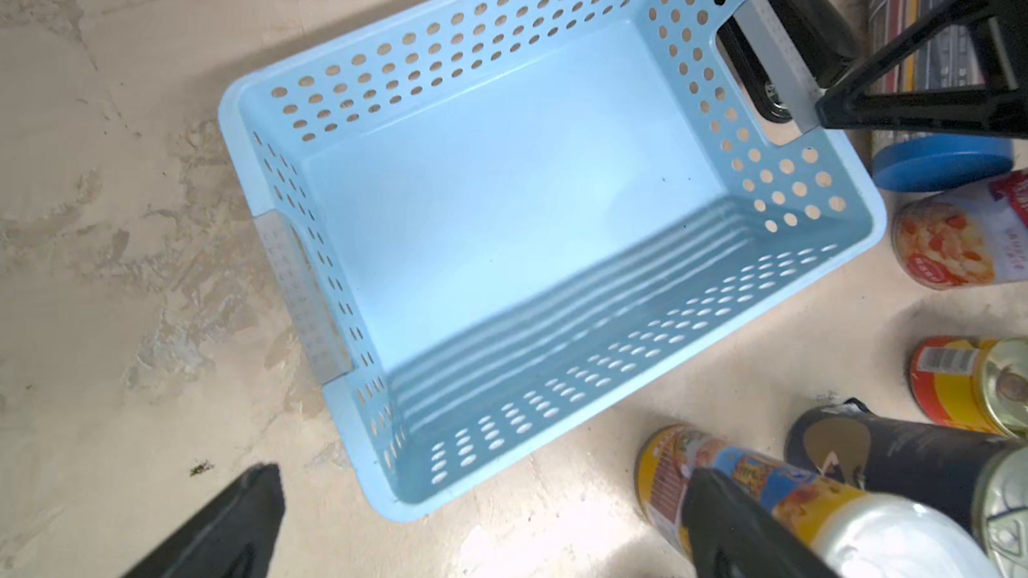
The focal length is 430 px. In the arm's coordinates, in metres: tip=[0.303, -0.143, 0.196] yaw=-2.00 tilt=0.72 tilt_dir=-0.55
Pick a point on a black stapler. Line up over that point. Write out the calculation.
Black stapler: pixel (813, 17)
Where the gripper would land: (464, 407)
Error right in the picture ~ 0.228 m
Error up in the picture ~ 0.231 m
Picture right, in the arm's axes = (cos(yaw), sin(yaw)) = (cos(-2.00), sin(-2.00)) = (-0.416, -0.909)
Picture up, in the arm's axes = (-sin(yaw), cos(yaw)) = (0.909, -0.416)
Move = error right * picture right + error up * picture up = 0.228 * (-0.416, -0.909) + 0.231 * (0.909, -0.416) = (0.115, -0.303) m
Target = tip + move = (0.303, -0.143) + (0.115, -0.303) = (0.418, -0.446) m
Distance to move = sqrt(0.115**2 + (-0.303)**2) = 0.324 m
Lined up already (within 0.02 m)? 0.324 >= 0.02, so no
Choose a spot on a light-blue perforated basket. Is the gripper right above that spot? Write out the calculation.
Light-blue perforated basket: pixel (491, 193)
Where the gripper would land: (464, 407)
Error right in the picture ~ 0.017 m
Error up in the picture ~ 0.130 m
Picture right, in the arm's axes = (cos(yaw), sin(yaw)) = (cos(-2.00), sin(-2.00)) = (-0.416, -0.909)
Picture up, in the arm's axes = (-sin(yaw), cos(yaw)) = (0.909, -0.416)
Move = error right * picture right + error up * picture up = 0.017 * (-0.416, -0.909) + 0.130 * (0.909, -0.416) = (0.111, -0.070) m
Target = tip + move = (0.303, -0.143) + (0.111, -0.070) = (0.414, -0.213) m
Distance to move = sqrt(0.111**2 + (-0.070)**2) = 0.131 m
Lined up (within 0.02 m)? 0.131 >= 0.02, so no
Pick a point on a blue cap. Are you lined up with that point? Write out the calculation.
Blue cap: pixel (938, 158)
Where the gripper would land: (464, 407)
Error right in the picture ~ 0.303 m
Error up in the picture ~ 0.142 m
Picture right, in the arm's axes = (cos(yaw), sin(yaw)) = (cos(-2.00), sin(-2.00)) = (-0.416, -0.909)
Picture up, in the arm's axes = (-sin(yaw), cos(yaw)) = (0.909, -0.416)
Move = error right * picture right + error up * picture up = 0.303 * (-0.416, -0.909) + 0.142 * (0.909, -0.416) = (0.003, -0.334) m
Target = tip + move = (0.303, -0.143) + (0.003, -0.334) = (0.306, -0.477) m
Distance to move = sqrt(0.003**2 + (-0.334)**2) = 0.334 m
Lined up (within 0.02 m)? 0.334 >= 0.02, so no
